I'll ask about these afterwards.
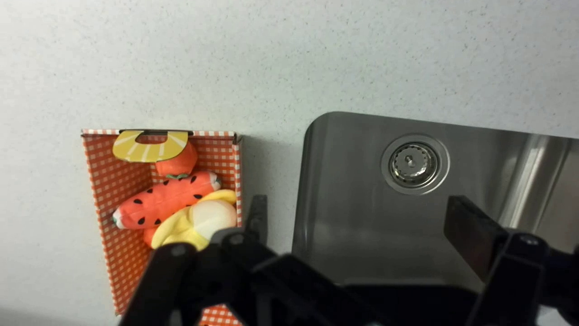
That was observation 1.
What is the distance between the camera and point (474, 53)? Approx. 0.381 m.
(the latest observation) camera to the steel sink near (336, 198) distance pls Approx. 0.622 m.
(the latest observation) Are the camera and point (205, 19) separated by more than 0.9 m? No.
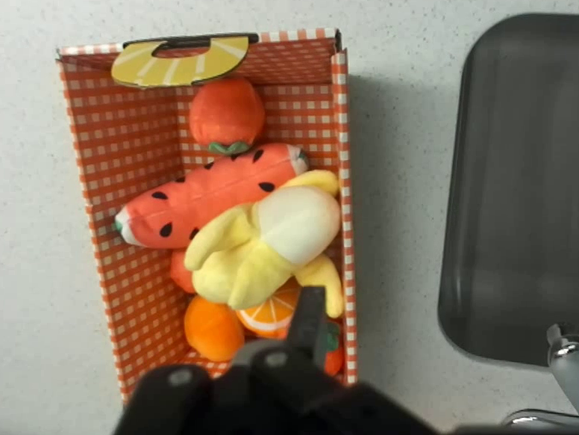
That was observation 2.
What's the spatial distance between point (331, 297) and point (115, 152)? Approx. 0.179 m.
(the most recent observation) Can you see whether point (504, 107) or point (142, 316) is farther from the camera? Point (504, 107).
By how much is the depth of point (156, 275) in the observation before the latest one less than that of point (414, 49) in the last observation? 0.284 m.
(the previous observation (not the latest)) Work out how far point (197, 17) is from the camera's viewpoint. Approx. 0.411 m.
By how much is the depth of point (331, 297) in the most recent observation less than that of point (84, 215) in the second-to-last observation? 0.158 m.
